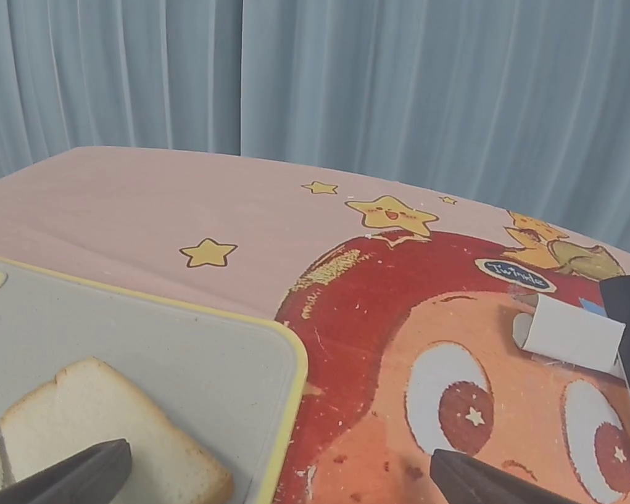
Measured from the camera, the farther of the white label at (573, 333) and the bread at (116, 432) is the white label.
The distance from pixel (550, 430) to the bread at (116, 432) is 174 mm.
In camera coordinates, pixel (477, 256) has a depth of 235 mm.
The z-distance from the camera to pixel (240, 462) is 89 mm.
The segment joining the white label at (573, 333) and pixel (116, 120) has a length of 1379 mm.
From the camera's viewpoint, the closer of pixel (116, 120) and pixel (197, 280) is pixel (197, 280).
